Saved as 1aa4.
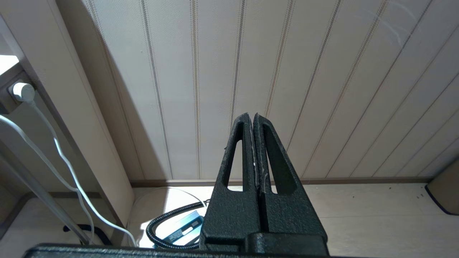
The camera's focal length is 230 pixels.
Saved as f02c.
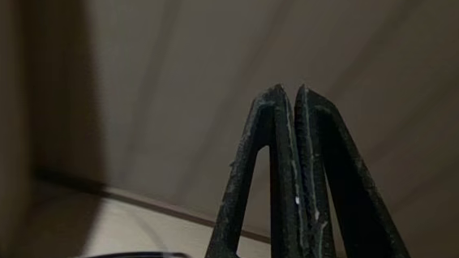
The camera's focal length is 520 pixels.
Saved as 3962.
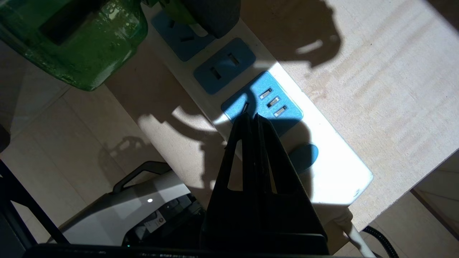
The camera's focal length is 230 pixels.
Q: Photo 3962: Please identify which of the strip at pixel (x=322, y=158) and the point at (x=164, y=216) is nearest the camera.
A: The strip at pixel (x=322, y=158)
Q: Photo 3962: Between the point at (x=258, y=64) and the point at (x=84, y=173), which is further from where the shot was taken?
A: The point at (x=84, y=173)
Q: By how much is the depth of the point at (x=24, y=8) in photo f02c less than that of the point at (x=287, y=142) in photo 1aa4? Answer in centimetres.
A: 25 cm
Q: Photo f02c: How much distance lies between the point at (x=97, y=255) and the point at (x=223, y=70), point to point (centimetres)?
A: About 62 cm
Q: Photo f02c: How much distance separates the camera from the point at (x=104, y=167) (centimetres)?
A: About 121 cm
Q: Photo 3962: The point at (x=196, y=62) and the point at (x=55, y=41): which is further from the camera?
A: The point at (x=196, y=62)
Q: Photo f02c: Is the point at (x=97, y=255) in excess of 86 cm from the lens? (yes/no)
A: Yes
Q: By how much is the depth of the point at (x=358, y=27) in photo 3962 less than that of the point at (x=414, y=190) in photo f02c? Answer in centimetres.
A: 85 cm
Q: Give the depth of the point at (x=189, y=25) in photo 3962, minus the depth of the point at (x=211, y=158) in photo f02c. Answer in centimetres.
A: -94 cm
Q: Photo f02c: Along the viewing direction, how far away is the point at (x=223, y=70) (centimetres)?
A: About 82 cm
